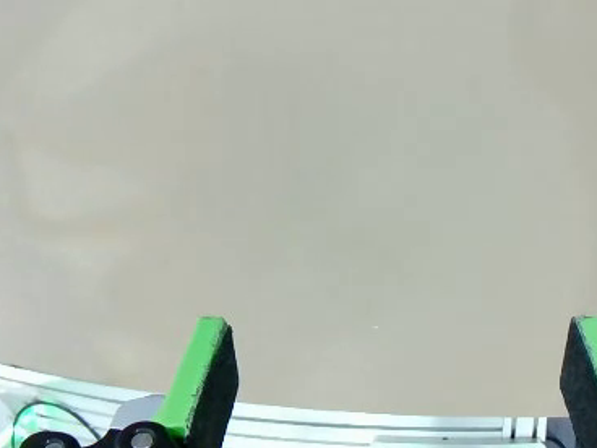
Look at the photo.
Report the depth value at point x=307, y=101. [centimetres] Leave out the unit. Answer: 57.7
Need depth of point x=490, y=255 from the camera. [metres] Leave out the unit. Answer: 0.562
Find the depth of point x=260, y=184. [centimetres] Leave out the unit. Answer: 60.7
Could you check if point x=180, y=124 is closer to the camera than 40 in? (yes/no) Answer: yes
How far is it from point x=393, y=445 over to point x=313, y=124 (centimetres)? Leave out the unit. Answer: 46.3
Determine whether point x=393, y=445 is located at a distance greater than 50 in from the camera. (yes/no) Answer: no
